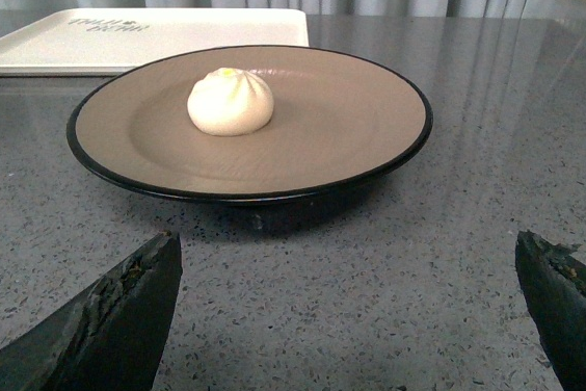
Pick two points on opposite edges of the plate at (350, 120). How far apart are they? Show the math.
True size ~ 20.6 cm
Edge pixels: (68, 125), (431, 125)
Apparent size = 431 - 68 = 363 px
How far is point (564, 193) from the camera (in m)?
0.263
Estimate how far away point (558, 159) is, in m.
0.299
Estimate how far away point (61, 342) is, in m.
0.064
